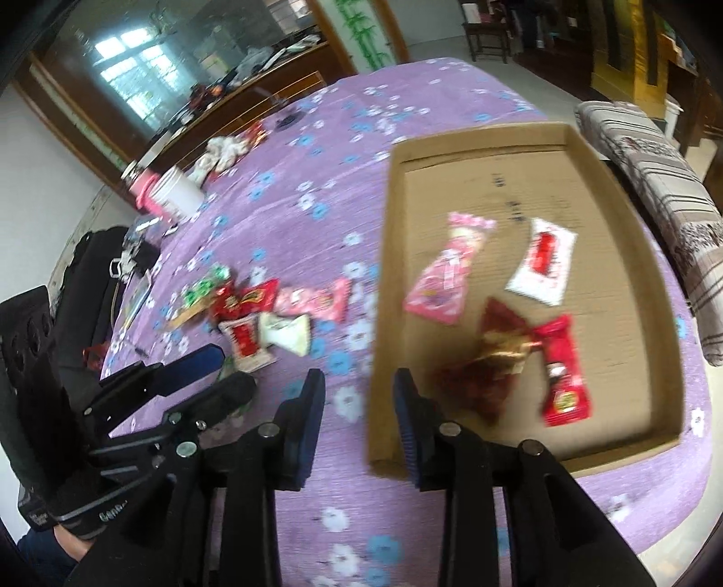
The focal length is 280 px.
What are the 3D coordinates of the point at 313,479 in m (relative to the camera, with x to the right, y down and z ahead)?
(-0.035, 0.136, 0.182)

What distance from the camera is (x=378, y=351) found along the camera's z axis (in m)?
0.18

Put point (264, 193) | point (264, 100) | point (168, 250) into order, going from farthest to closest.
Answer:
point (264, 100) → point (168, 250) → point (264, 193)

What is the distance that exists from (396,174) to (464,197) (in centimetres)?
7.4

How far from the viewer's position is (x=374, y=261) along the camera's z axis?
25.5 centimetres

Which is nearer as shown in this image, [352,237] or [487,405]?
[487,405]

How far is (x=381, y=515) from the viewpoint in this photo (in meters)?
0.15

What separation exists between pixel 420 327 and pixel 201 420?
0.16 metres

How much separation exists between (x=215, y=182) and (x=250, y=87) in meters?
0.74

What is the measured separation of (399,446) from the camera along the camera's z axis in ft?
0.56

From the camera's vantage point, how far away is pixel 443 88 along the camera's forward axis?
1.218 feet

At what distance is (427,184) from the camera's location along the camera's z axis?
0.27 m

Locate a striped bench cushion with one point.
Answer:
(664, 181)

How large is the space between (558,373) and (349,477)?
0.16m

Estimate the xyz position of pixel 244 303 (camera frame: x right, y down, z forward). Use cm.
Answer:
(-11.9, 0.0, 27.3)

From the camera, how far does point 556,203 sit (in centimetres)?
19.5

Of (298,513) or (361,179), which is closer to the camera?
(298,513)

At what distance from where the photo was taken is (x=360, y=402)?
20.0 cm
